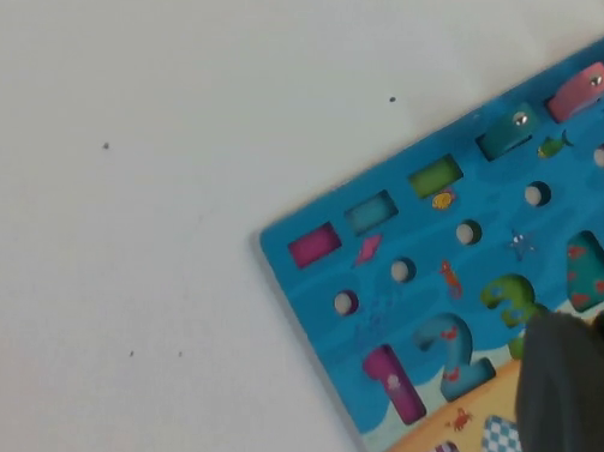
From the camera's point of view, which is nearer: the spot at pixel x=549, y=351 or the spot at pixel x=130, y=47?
The spot at pixel x=549, y=351.
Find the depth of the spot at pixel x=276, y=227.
38.2cm.
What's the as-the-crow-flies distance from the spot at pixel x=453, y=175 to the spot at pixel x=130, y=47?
19.3cm.
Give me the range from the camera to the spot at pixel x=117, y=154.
40.2cm.
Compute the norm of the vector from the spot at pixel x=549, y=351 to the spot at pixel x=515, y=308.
27.0cm.
